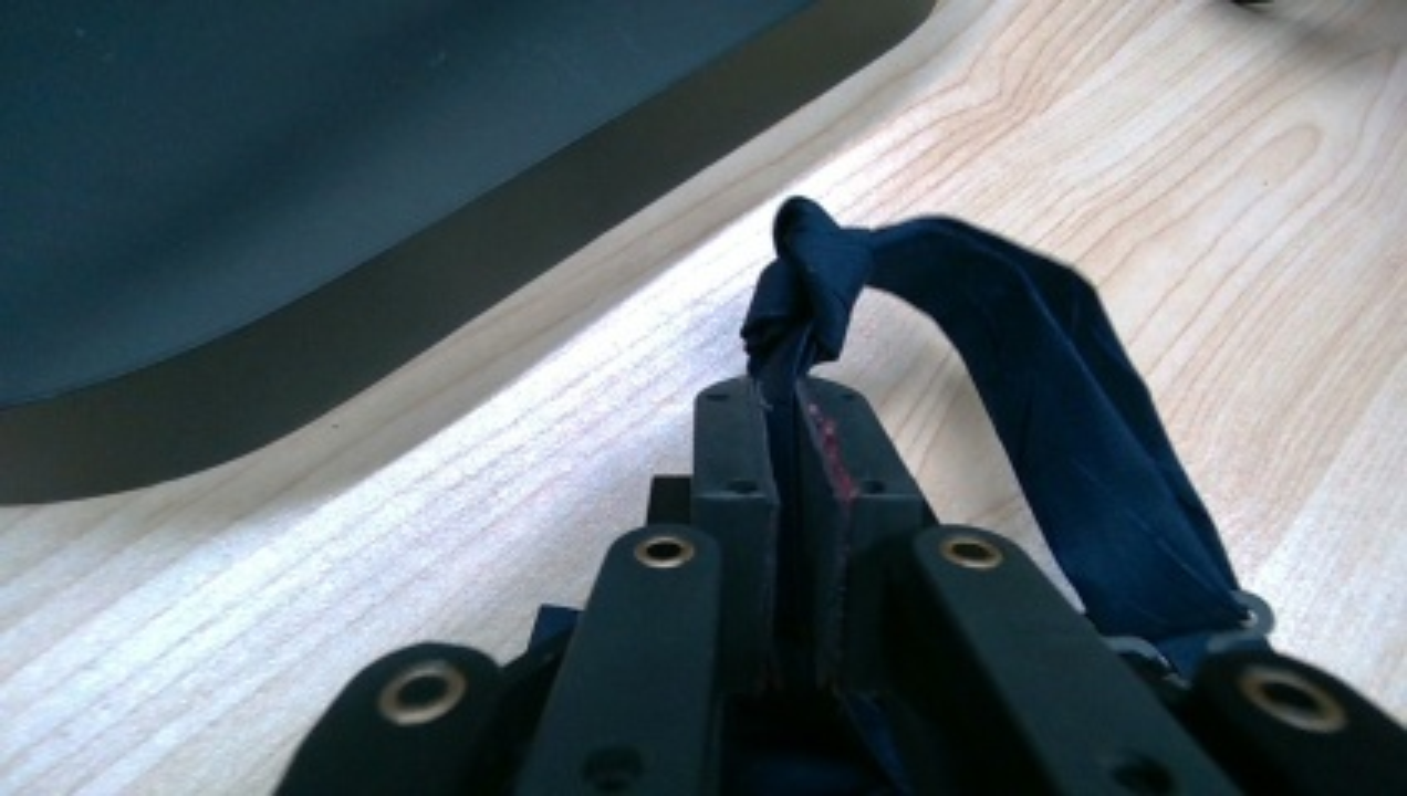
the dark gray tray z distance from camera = 134 mm
